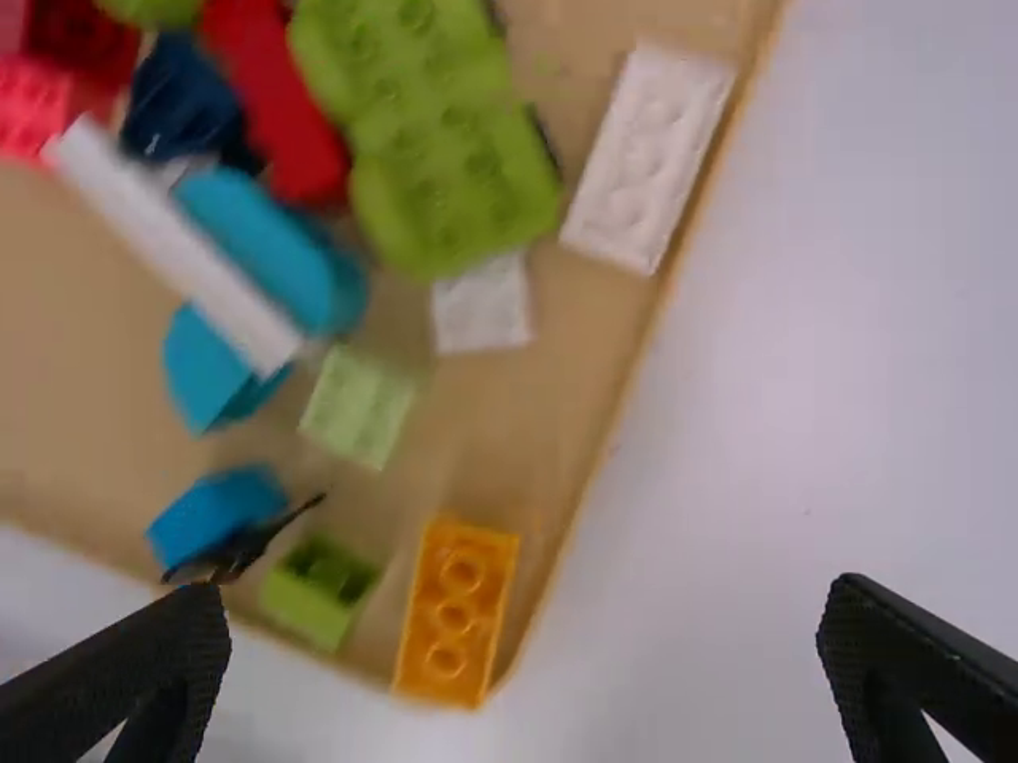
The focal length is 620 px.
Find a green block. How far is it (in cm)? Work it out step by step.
Pixel: (312, 592)
Edges: (291, 630), (339, 547)
Size in the image = sqrt((339 - 291)^2 + (630 - 547)^2) = 96 px
Actual size: about 3.3 cm
Distance from the camera = focal length * actual size / size in the image = 620 * 3.3 / 96 = 21.3 cm
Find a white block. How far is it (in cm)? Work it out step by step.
Pixel: (670, 96)
Edges: (608, 259), (686, 55)
Size in the image = sqrt((686 - 608)^2 + (259 - 55)^2) = 218 px
Actual size: about 6.5 cm
Distance from the camera = focal length * actual size / size in the image = 620 * 6.5 / 218 = 18.5 cm
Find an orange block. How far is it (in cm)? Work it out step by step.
Pixel: (465, 563)
Edges: (408, 603), (500, 623)
Size in the image = sqrt((500 - 408)^2 + (623 - 603)^2) = 94 px
Actual size: about 3.2 cm
Distance from the camera = focal length * actual size / size in the image = 620 * 3.2 / 94 = 21.1 cm
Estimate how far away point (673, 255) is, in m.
0.20
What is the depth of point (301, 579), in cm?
21.2
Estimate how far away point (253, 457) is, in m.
0.23
